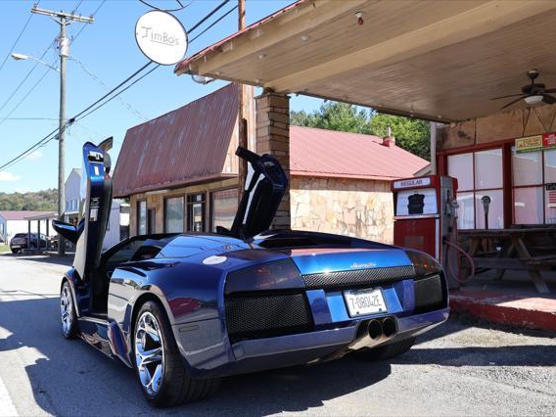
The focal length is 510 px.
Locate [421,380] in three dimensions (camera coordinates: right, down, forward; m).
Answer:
(1.11, 1.33, 3.92)

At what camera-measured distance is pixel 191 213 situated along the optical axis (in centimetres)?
1955

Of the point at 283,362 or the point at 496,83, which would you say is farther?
the point at 496,83

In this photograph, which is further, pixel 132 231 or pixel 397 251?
pixel 132 231

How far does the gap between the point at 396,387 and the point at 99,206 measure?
3.30m

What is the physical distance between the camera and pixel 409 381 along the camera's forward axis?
390 cm

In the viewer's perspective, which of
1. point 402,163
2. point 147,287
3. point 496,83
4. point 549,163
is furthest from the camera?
point 402,163

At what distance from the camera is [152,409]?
3475 millimetres

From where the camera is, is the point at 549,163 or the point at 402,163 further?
the point at 402,163

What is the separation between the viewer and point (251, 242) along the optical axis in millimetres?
3755

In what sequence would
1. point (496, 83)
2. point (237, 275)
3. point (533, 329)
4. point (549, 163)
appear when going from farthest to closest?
1. point (549, 163)
2. point (496, 83)
3. point (533, 329)
4. point (237, 275)

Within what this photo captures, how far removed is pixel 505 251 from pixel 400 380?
15.6 feet

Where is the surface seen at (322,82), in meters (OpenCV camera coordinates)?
(0.67, -1.89, 7.66)

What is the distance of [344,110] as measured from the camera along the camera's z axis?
50353 mm

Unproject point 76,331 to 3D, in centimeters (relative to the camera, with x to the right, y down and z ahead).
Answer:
(-221, 135, 564)

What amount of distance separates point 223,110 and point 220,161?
2033mm

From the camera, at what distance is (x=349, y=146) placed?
70.8 feet

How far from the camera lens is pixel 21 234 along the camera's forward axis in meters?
38.4

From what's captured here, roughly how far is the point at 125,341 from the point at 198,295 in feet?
3.77

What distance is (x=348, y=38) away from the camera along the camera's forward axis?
628 cm

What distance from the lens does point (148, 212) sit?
22.9 m

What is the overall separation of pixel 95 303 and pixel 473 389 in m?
3.70

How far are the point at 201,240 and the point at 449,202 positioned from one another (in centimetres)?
405
